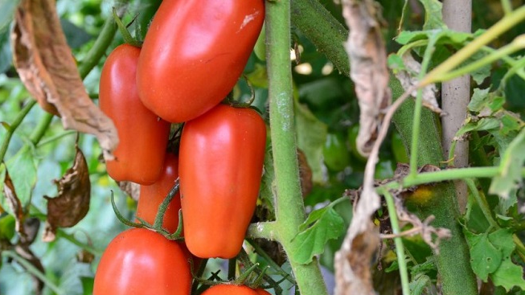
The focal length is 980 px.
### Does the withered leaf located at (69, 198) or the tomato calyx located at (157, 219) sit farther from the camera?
withered leaf

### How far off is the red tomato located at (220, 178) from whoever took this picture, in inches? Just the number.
19

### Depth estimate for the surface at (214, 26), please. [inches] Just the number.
18

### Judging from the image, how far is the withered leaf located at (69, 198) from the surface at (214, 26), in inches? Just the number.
7

